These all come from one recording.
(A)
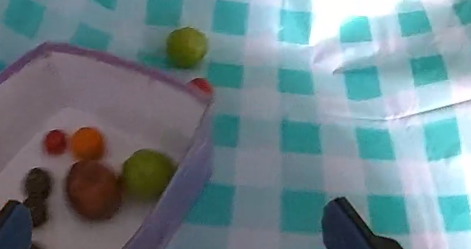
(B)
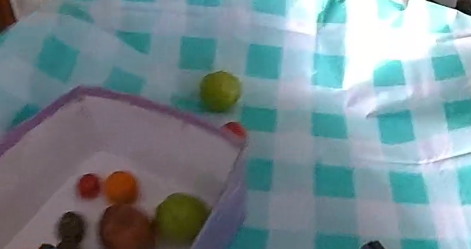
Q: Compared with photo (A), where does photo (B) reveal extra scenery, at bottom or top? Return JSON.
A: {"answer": "top"}
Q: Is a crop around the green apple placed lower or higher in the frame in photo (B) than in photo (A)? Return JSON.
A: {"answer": "lower"}
